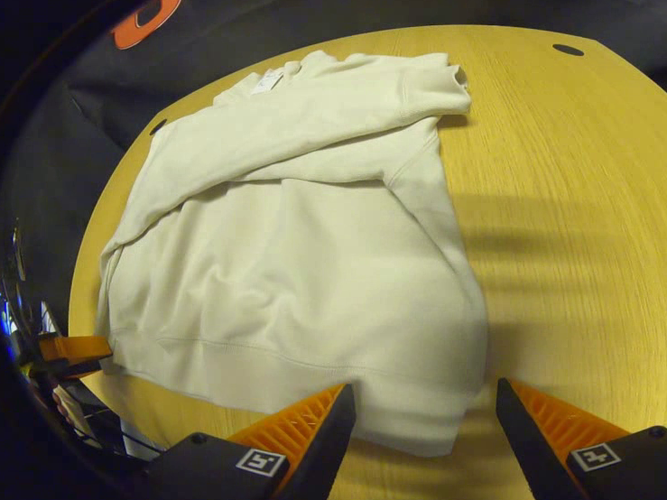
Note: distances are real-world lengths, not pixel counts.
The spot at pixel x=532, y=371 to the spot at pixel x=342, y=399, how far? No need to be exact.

11cm or so.

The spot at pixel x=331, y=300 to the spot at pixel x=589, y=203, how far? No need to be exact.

20cm or so.

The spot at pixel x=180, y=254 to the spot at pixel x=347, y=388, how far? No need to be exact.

21cm or so.

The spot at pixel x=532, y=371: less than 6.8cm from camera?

No

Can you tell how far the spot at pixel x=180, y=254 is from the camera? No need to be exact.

Somewhere near 26cm.

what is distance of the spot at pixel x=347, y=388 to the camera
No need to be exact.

The spot at pixel x=347, y=388 sits about 14cm away.

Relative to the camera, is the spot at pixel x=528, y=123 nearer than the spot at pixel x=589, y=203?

No

